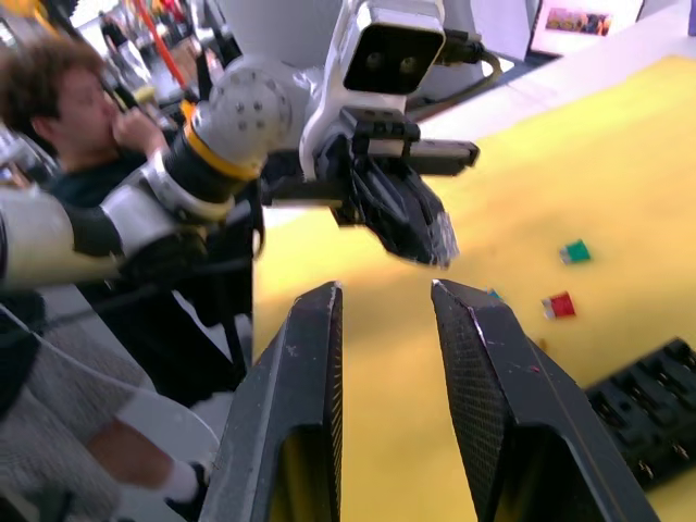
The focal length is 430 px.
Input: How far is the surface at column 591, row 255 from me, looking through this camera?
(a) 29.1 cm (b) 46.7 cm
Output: a
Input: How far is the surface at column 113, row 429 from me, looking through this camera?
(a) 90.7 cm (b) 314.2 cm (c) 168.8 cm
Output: a
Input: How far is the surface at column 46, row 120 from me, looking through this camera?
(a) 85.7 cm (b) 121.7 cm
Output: a
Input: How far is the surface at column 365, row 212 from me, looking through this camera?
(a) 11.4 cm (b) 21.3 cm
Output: b
